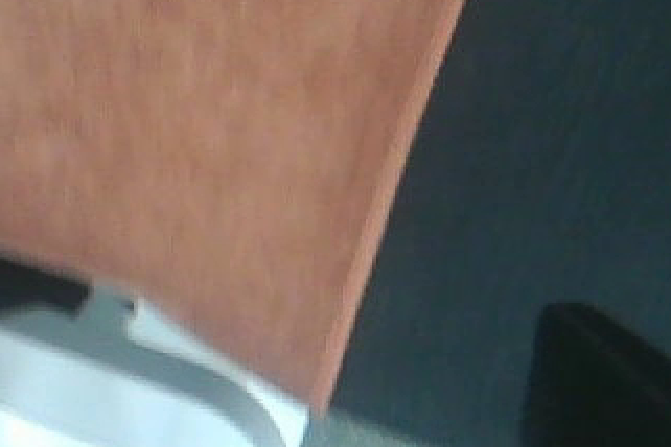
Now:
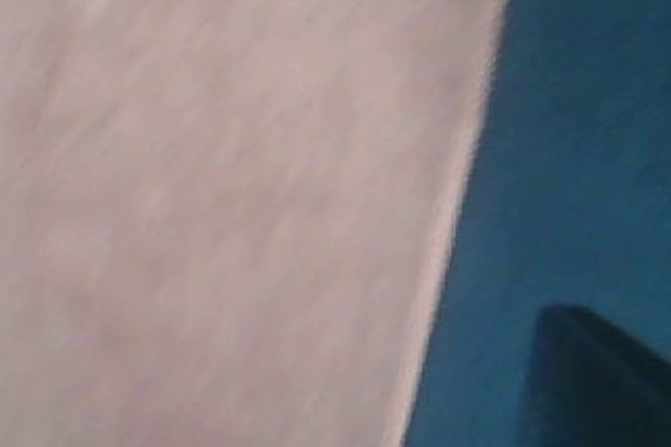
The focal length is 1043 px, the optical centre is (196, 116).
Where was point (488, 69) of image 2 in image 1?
out of view
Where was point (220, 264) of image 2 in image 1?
out of view
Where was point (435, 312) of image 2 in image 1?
out of view
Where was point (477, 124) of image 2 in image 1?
out of view
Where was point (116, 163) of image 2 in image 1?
out of view
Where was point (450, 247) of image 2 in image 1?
out of view
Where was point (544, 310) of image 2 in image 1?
on the gripper
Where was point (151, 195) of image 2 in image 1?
out of view
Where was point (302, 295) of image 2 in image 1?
out of view
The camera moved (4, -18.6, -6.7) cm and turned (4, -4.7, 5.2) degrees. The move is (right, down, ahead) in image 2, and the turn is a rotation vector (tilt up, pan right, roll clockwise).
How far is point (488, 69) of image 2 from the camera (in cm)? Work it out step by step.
Match in image 1: out of view, so can't triangulate
Estimated depth ≈ 28.1 cm
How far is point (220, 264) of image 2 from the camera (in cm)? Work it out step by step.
Match in image 1: out of view, so can't triangulate
Estimated depth ≈ 31.0 cm
